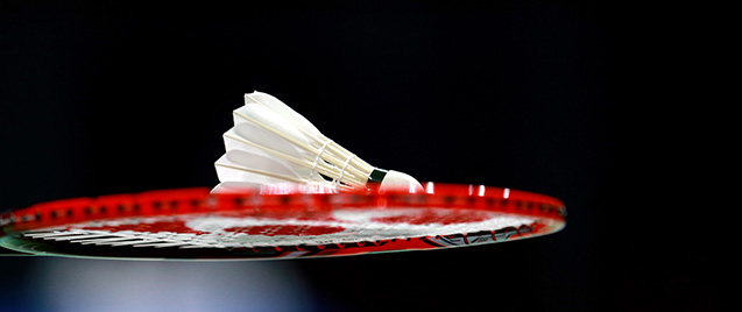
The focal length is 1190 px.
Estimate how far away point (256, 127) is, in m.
0.484
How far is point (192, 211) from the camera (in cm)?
38.3
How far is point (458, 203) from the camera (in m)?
0.397
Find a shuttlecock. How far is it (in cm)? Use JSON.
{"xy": [291, 153], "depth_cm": 48.8}
